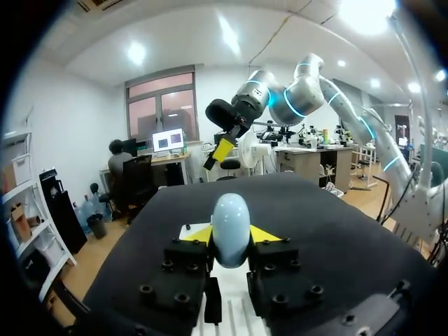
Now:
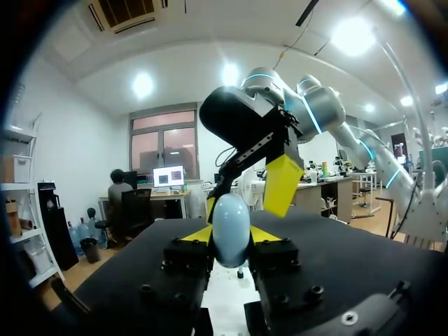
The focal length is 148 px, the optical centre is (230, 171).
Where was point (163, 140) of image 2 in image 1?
[161, 104]
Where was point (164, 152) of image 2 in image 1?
[162, 116]
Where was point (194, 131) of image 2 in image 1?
[193, 93]
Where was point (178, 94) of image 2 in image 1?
[174, 58]
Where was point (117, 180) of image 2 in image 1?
[116, 151]
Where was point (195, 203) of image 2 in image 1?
[196, 164]
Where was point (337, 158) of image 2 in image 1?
[338, 127]
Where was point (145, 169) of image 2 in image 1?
[144, 134]
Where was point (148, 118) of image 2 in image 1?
[144, 84]
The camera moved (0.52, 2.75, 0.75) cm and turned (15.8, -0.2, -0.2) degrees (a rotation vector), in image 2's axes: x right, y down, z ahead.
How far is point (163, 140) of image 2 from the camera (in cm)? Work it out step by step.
In image 1: (161, 104)
Lens distortion: too large to triangulate
Depth by eye ≈ 285.4 cm
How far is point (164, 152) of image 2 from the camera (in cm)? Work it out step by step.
In image 1: (162, 116)
Lens distortion: too large to triangulate
Depth by eye ≈ 284.3 cm
